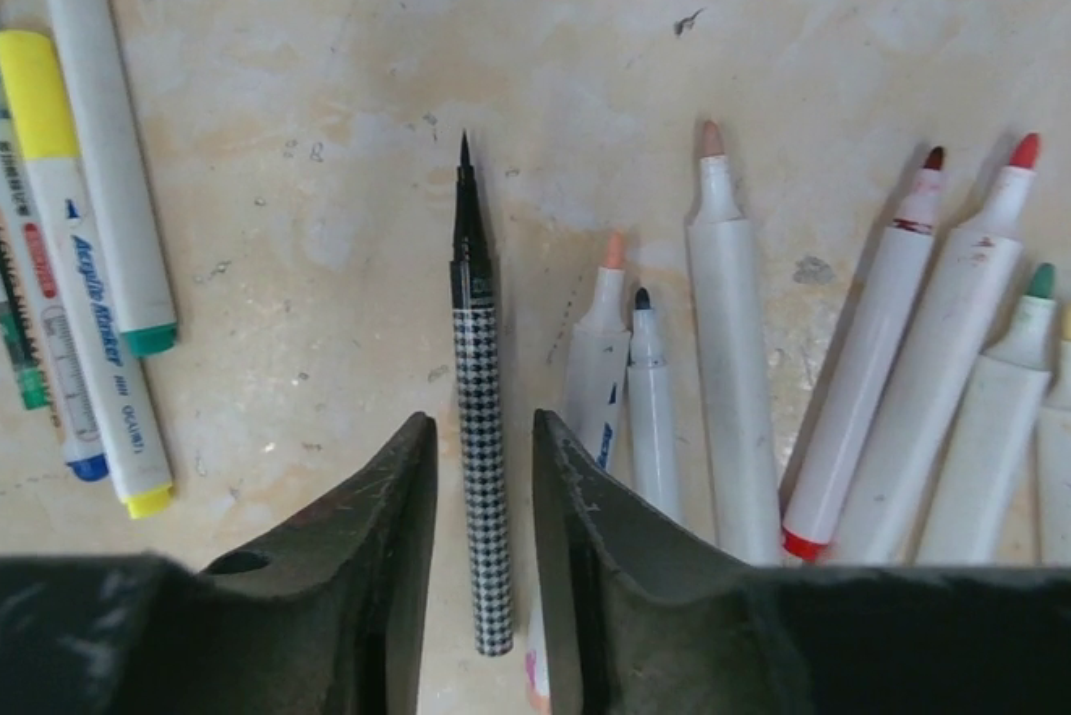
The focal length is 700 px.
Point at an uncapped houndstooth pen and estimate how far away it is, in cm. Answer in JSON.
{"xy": [480, 373], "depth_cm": 15.5}
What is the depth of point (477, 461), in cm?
15.8
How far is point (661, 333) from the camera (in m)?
0.155
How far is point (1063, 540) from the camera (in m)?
0.139
